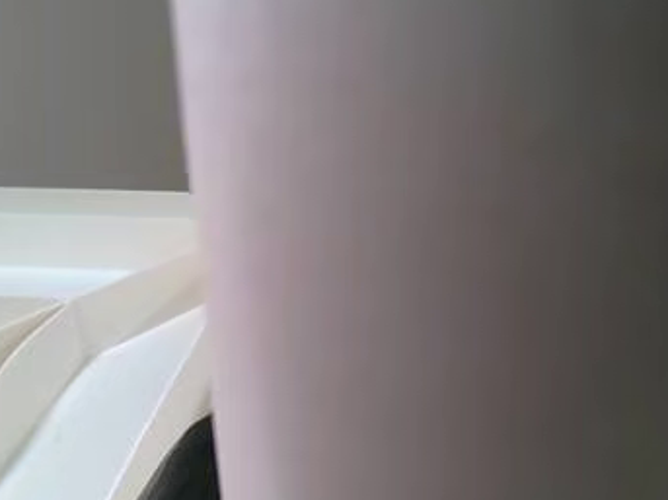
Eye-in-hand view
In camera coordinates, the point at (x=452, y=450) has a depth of 50 mm.
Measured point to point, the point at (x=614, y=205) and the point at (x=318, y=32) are 20 mm apart.
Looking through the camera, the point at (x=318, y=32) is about 48 mm away.
